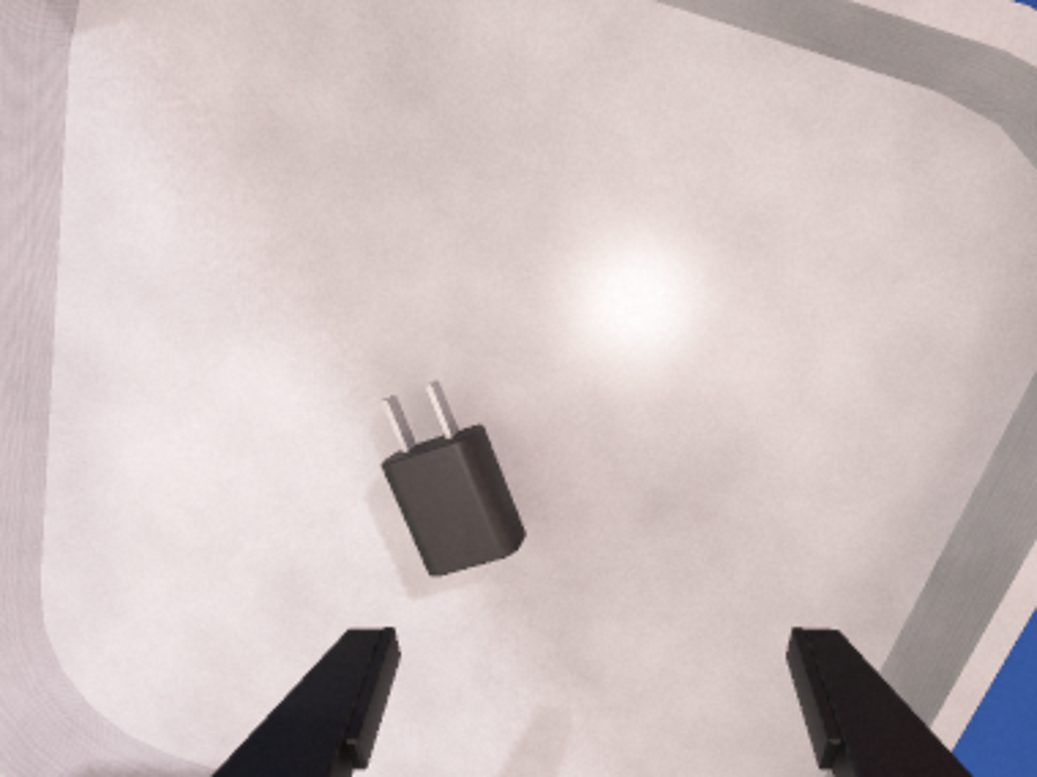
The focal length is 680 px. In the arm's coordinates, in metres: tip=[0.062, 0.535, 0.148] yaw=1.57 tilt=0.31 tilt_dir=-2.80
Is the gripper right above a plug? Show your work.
Plug: pixel (451, 492)
Where the gripper would land: (623, 494)
Offset right in the picture ≈ -0.043 m
Offset up in the picture ≈ 0.005 m
Picture right, in the arm's axes = (cos(yaw), sin(yaw)) = (cos(1.57), sin(1.57)) = (0.001, 1.000)
Picture up, in the arm's axes = (-sin(yaw), cos(yaw)) = (-1.000, 0.001)
Move = offset right × picture right + offset up × picture up = -0.043 × (0.001, 1.000) + 0.005 × (-1.000, 0.001) = (-0.005, -0.043) m
New position = tip + move = (0.062, 0.535) + (-0.005, -0.043) = (0.057, 0.492) m
Distance to move = √((-0.005)² + (-0.043)²) = 0.043 m
Lined up (within 0.02 m)? 0.043 ≥ 0.02, so no
